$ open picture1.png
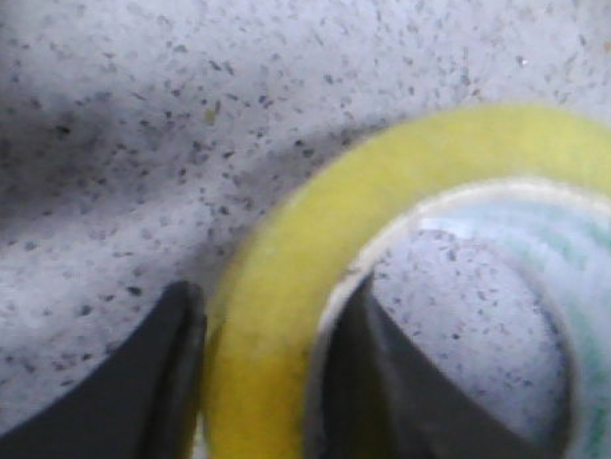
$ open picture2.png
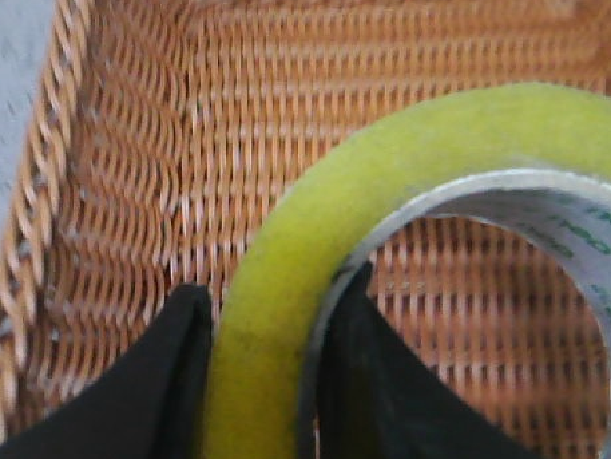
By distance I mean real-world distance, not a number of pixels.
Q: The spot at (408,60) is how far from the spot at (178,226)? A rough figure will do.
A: 12cm
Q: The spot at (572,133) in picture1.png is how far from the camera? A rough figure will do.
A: 13cm
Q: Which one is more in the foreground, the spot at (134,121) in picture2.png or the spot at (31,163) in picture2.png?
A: The spot at (31,163) in picture2.png
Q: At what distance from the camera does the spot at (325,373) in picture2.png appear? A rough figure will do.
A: 11cm
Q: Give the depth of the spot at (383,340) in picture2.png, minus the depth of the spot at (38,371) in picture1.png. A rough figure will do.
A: -4cm
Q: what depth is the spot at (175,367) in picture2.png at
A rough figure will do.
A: 9cm
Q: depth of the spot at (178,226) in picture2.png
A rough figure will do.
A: 25cm
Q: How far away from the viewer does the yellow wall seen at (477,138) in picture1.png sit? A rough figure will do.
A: 12cm
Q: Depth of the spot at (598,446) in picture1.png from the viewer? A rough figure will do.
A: 16cm
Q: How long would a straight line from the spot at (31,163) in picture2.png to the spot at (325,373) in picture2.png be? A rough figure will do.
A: 13cm
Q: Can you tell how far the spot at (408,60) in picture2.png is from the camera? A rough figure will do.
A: 28cm
